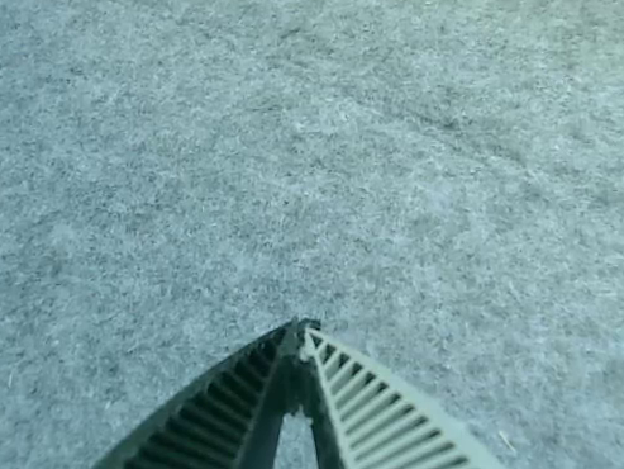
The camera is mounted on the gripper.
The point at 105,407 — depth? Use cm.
18.5 cm.
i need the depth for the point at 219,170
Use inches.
9.0 in.
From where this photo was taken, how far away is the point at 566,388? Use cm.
16.7 cm.
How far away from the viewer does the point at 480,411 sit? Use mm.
167 mm.
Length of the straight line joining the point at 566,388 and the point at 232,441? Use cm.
11.8 cm.
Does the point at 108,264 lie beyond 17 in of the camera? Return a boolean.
False
